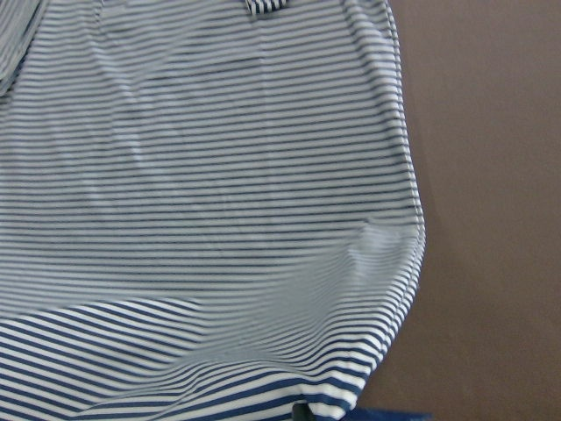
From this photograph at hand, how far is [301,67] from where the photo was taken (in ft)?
1.083

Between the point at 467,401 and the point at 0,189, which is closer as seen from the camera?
the point at 467,401

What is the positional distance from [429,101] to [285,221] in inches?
5.53

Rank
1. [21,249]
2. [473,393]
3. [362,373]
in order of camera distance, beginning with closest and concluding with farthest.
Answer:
1. [362,373]
2. [473,393]
3. [21,249]

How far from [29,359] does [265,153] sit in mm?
250

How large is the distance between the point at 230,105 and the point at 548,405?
1.055 feet

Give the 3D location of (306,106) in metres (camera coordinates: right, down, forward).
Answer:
(0.020, -0.082, 0.324)

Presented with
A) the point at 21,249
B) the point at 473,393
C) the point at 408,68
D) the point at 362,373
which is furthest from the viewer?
the point at 21,249

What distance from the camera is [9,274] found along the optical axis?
1.236ft

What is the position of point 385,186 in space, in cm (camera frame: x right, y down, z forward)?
(7.6, -1.7, 29.9)

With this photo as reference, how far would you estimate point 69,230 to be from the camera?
1.215 feet

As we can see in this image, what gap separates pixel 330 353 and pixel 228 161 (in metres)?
0.198

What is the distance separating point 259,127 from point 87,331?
21.9cm

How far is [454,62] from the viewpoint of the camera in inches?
11.76

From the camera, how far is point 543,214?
27.9 cm

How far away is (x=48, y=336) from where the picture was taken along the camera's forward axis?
0.333 meters

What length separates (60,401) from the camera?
0.999 ft

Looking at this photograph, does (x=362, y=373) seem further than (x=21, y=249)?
No

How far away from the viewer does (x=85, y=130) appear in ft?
1.223

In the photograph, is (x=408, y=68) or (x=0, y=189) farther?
(x=0, y=189)

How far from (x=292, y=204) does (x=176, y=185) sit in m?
0.103

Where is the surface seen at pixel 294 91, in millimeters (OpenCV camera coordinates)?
(10, -95, 329)

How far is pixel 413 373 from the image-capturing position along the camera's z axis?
0.948 ft
